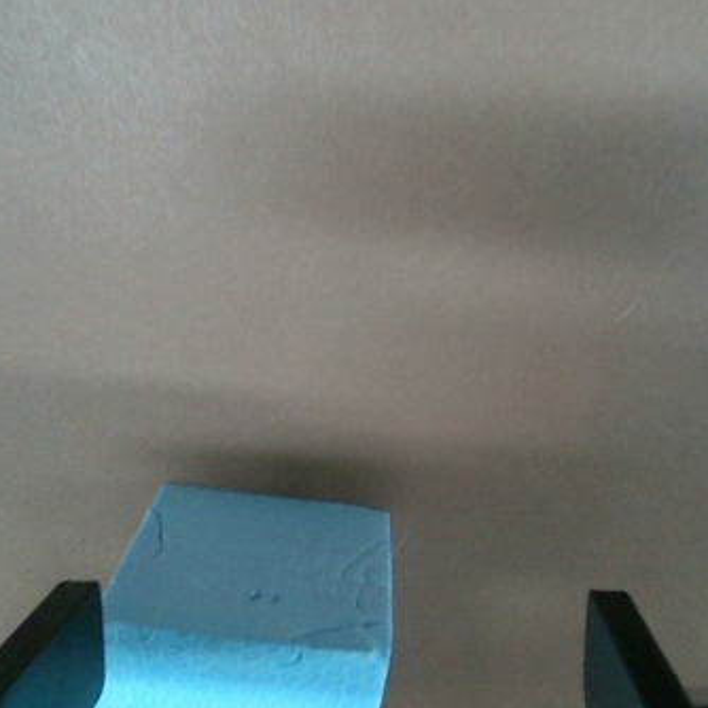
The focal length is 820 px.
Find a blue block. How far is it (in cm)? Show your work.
Position in the image: (246, 603)
Opposite edges: (106, 652), (382, 685)
Size in the image = sqrt((382 - 106)^2 + (685 - 652)^2) = 278 px
True size: about 5.2 cm
Distance from the camera = focal length * true size / size in the image = 820 * 5.2 / 278 = 15.3 cm
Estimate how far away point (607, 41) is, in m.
0.187
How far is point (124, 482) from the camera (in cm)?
21.0
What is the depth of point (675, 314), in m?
0.202
